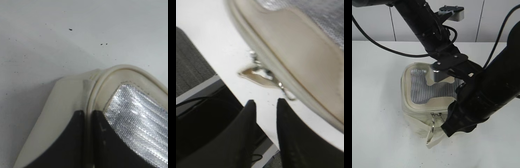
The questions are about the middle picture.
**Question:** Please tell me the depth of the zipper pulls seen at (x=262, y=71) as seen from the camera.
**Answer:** 9.6 inches.

